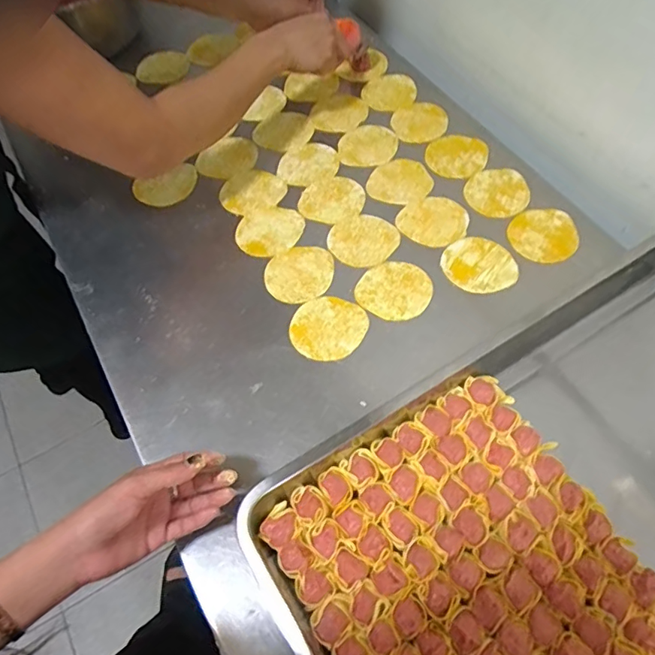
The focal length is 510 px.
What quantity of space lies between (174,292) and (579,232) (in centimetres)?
50.5

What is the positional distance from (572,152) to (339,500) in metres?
0.534

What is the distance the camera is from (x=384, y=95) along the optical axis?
30.40 inches

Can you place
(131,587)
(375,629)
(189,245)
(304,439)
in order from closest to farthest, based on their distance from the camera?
(375,629)
(304,439)
(189,245)
(131,587)

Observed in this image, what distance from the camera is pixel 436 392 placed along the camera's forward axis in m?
0.511

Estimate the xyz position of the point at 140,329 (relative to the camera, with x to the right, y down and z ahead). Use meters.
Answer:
(-0.220, 0.002, 0.604)

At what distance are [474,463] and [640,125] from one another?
43.6 cm

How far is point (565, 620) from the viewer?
0.418 m

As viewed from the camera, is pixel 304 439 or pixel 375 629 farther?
pixel 304 439

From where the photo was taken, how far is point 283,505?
47.1 centimetres

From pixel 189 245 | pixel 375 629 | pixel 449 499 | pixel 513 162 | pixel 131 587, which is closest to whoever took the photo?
pixel 375 629

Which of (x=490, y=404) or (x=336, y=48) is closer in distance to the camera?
(x=490, y=404)

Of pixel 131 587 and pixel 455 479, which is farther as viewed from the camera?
pixel 131 587

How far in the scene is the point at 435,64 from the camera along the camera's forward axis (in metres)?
0.833

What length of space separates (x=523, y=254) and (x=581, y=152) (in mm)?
165

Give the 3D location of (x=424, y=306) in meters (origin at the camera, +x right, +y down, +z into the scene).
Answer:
(0.113, -0.024, 0.597)

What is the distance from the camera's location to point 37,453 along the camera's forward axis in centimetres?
134.8

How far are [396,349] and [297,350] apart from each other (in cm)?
10.9

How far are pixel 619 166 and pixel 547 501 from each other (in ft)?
1.386

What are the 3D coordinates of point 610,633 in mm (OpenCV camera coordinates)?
(222, 241, 404)

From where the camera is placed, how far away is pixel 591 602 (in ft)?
1.380

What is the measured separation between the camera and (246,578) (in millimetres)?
471

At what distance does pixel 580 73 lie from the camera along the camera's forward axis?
2.063 feet
